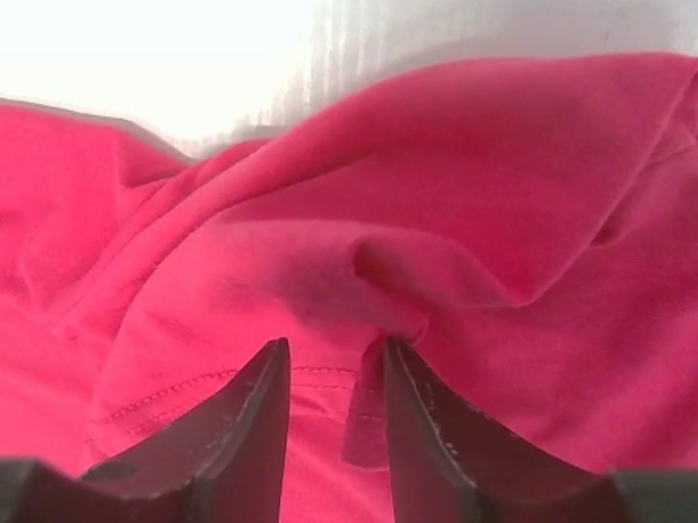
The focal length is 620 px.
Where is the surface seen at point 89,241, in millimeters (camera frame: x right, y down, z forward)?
(-81, -6, 190)

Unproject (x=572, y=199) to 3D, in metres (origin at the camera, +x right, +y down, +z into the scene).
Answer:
(0.045, -0.012, 0.125)

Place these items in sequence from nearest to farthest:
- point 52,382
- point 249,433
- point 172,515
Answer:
point 172,515 < point 249,433 < point 52,382

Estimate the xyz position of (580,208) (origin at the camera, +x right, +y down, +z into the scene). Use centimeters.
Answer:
(4.7, -1.0, 12.5)

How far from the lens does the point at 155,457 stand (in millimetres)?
79

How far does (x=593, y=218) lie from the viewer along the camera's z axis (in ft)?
0.408

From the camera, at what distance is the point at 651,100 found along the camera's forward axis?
113 millimetres

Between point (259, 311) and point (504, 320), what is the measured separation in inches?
2.41

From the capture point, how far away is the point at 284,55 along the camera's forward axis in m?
0.152

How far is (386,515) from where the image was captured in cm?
19.7

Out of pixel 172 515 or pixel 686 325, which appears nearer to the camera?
pixel 172 515

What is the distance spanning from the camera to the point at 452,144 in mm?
131

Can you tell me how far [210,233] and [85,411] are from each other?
0.139m

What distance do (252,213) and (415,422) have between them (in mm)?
74

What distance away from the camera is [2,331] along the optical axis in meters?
0.250

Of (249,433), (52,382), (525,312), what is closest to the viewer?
(249,433)

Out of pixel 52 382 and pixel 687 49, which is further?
pixel 52 382

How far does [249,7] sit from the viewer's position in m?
0.151

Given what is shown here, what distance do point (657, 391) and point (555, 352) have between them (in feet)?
0.080

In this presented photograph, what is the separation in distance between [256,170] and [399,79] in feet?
0.132

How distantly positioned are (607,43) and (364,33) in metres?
0.051

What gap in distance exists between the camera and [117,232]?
0.182 metres

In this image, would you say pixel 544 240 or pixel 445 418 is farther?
pixel 544 240
